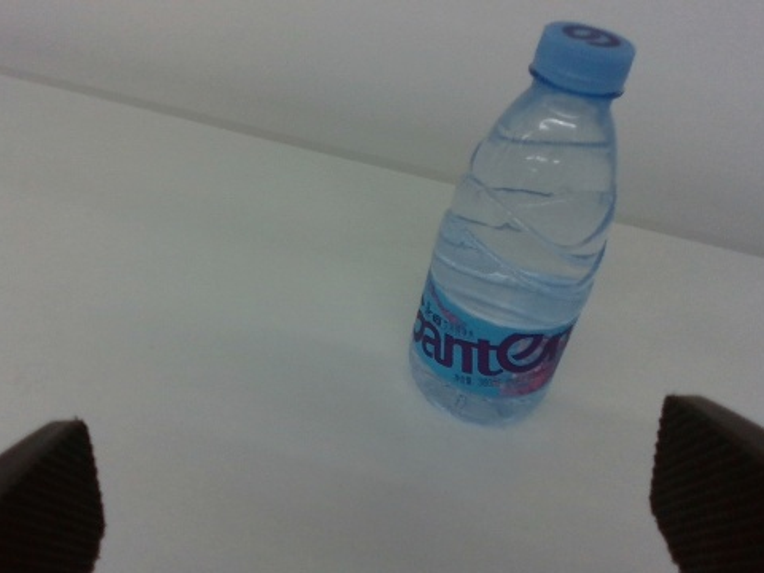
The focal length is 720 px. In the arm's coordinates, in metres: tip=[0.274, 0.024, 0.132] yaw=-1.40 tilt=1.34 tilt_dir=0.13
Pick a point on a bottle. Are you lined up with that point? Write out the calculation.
Bottle: at (518, 253)
Spot straight below the gripper: below the picture
Offset right in the picture ≈ 0.060 m
Offset up in the picture ≈ 0.140 m
Picture right, in the arm's axes = (cos(yaw), sin(yaw)) = (cos(-1.40), sin(-1.40)) = (0.170, -0.985)
Picture up, in the arm's axes = (-sin(yaw), cos(yaw)) = (0.985, 0.170)
Move = offset right × picture right + offset up × picture up = 0.060 × (0.170, -0.985) + 0.140 × (0.985, 0.170) = (0.148, -0.035) m
New position = tip + move = (0.274, 0.024) + (0.148, -0.035) = (0.422, -0.011) m
Distance to move = √(0.148² + (-0.035)²) = 0.152 m
Lined up (within 0.02 m)? 0.152 ≥ 0.02, so no
